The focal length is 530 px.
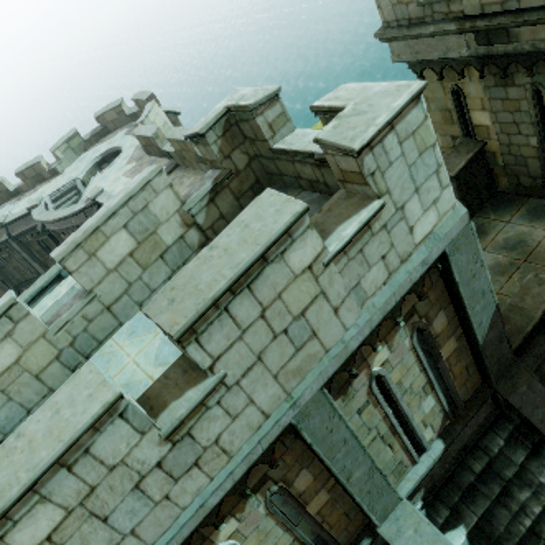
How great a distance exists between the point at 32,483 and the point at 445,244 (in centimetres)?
586

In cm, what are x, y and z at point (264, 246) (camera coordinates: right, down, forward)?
(-11, -26, 558)

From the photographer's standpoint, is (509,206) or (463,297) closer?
(463,297)

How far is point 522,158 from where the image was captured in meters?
12.7

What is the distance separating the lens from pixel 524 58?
35.5ft

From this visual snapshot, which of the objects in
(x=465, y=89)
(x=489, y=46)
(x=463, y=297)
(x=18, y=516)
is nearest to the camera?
(x=18, y=516)

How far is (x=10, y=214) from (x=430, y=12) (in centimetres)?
3016

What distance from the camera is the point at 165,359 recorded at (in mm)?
7470

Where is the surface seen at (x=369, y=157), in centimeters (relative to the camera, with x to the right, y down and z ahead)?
(109, -131, 624)

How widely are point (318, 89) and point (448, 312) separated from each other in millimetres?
74718

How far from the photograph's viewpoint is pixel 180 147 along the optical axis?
79.5ft

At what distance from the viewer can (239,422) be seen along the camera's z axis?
20.0 feet

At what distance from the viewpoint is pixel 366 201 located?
6592 mm

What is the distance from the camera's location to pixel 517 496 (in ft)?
31.5

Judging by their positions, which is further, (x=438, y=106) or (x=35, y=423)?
(x=438, y=106)

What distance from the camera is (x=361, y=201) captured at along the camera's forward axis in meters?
6.62

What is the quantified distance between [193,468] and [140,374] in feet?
6.82

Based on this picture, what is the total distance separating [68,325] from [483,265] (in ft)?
21.1

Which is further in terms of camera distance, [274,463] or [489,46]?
[489,46]

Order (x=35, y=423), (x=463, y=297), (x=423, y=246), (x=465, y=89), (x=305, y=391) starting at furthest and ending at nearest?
1. (x=465, y=89)
2. (x=463, y=297)
3. (x=423, y=246)
4. (x=305, y=391)
5. (x=35, y=423)

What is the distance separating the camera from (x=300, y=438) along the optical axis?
702 centimetres

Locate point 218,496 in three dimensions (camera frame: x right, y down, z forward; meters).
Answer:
(-0.66, 2.69, 6.14)

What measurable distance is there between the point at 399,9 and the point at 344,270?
7.90 metres
